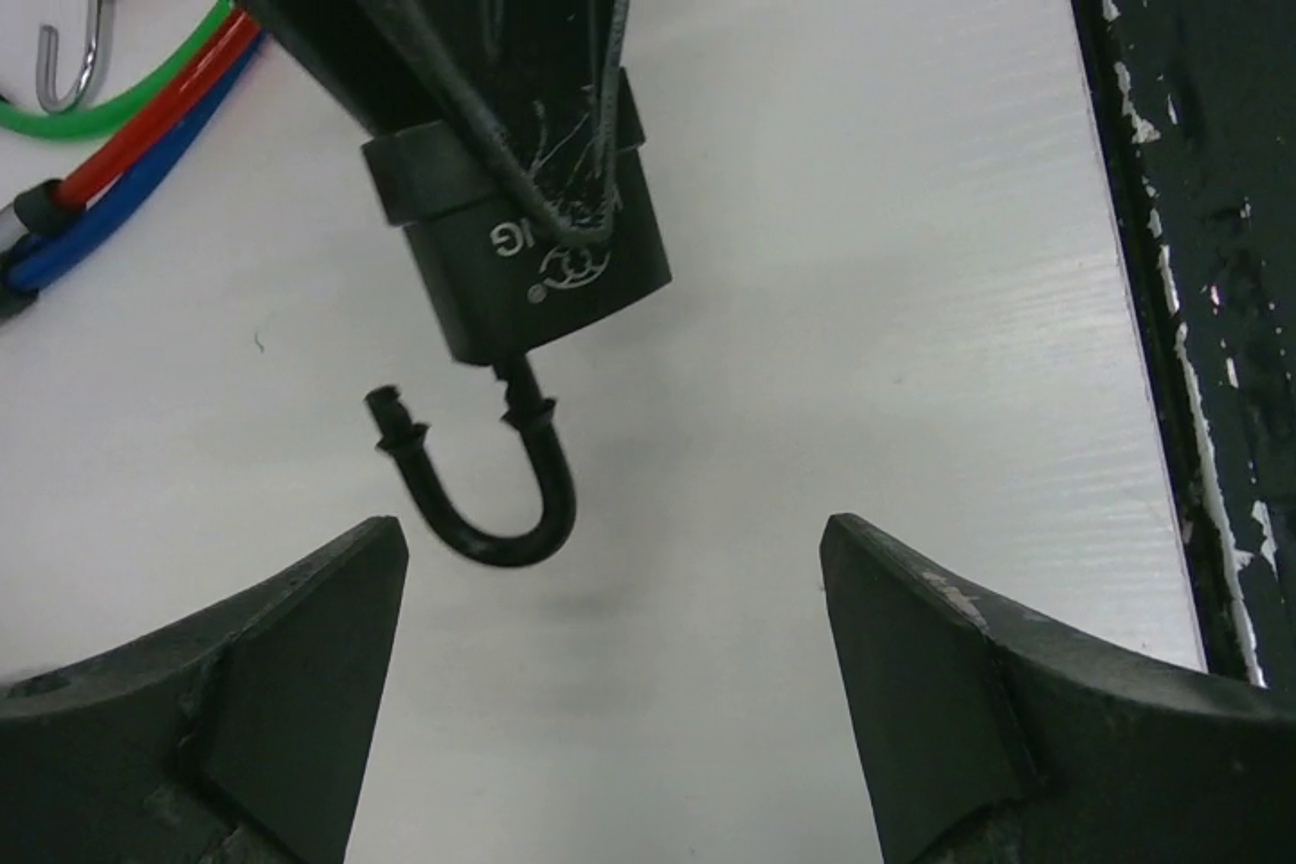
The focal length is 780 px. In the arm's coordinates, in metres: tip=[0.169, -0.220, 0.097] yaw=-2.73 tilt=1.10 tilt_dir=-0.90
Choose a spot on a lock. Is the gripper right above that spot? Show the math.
Lock: pixel (519, 287)
Going straight down, the gripper lands at: (752, 541)
Offset right in the image: about -0.015 m
Offset up in the image: about 0.048 m
Image right, in the arm's axes = (cos(yaw), sin(yaw)) = (cos(-2.73), sin(-2.73)) = (-0.916, -0.400)
Image up, in the arm's axes = (-sin(yaw), cos(yaw)) = (0.400, -0.916)
Move = offset right * image right + offset up * image up = -0.015 * (-0.916, -0.400) + 0.048 * (0.400, -0.916) = (0.033, -0.038) m
New position = tip + move = (0.169, -0.220) + (0.033, -0.038) = (0.202, -0.258) m
Distance to move = sqrt(0.033^2 + (-0.038)^2) = 0.050 m
Lined up (within 0.02 m)? 0.050 >= 0.02, so no
